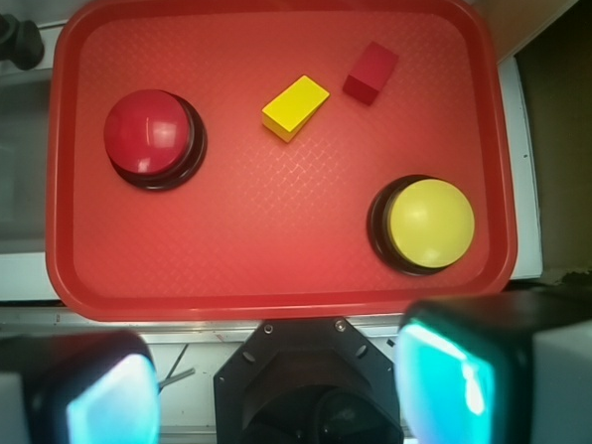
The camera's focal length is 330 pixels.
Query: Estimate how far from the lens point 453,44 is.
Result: 31.5 cm
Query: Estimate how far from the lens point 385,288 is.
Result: 28.4 cm
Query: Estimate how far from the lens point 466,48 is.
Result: 31.6 cm
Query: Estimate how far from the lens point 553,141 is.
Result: 29.4 cm
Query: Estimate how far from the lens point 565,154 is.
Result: 28.2 cm
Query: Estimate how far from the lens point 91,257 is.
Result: 26.5 cm
